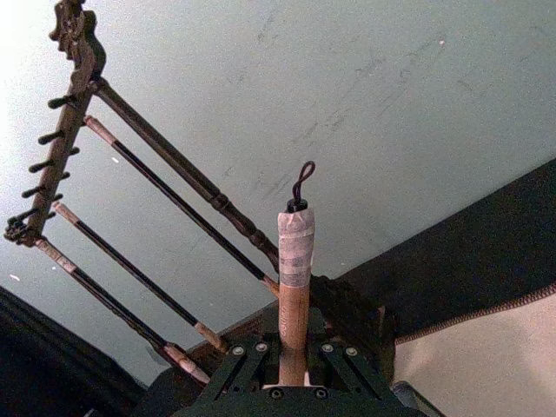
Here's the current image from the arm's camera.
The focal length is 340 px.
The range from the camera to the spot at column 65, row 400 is 916 mm.
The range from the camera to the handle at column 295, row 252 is 125 mm.
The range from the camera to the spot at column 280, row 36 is 350 mm.
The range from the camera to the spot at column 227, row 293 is 622 mm.
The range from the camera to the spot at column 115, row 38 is 414 mm.
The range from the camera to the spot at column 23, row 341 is 916 mm.
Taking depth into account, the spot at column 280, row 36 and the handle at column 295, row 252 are 297 mm apart.
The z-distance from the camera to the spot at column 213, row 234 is 267 mm.
